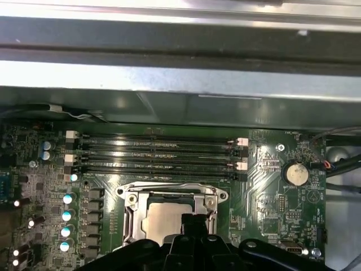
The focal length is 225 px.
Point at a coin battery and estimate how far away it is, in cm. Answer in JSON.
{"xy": [295, 174], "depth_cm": 20.0}
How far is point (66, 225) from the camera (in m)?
0.201
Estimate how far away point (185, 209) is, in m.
0.196
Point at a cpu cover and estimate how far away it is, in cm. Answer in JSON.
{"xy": [170, 194], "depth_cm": 20.1}
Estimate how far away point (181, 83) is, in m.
0.059
